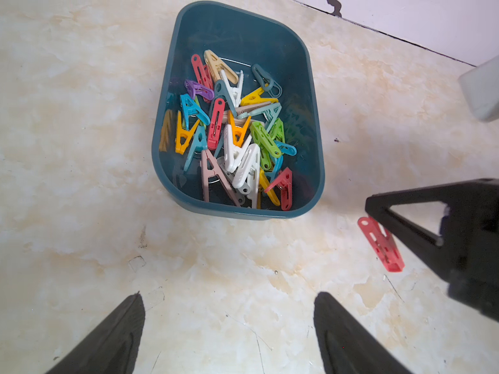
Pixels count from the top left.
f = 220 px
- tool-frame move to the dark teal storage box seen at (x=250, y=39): 1.4 inches right, 4.8 inches up, 11.2 inches forward
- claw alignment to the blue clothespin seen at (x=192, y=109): 1.4 inches left, 2.0 inches up
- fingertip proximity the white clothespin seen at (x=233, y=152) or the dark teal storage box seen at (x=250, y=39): The white clothespin
